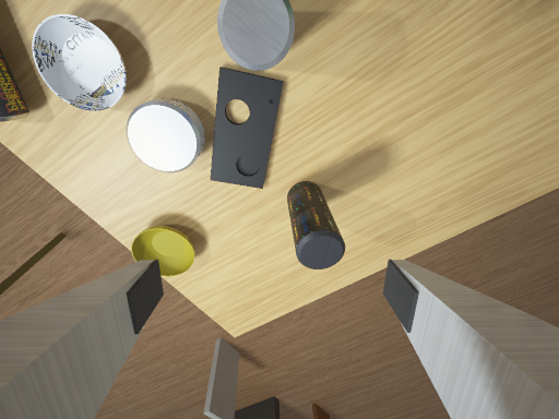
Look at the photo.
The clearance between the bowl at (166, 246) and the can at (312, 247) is 6.2 inches.
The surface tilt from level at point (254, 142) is 0°.
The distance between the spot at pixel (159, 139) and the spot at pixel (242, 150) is 3.9 inches.
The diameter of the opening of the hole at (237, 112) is 1.2 inches.
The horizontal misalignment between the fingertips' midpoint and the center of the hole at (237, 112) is 1.8 inches.
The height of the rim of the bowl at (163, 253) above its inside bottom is 0.9 inches.
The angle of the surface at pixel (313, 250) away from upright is 90°.
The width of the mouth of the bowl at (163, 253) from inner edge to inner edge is 3.5 inches.
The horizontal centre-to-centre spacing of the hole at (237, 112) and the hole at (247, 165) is 2.7 inches.
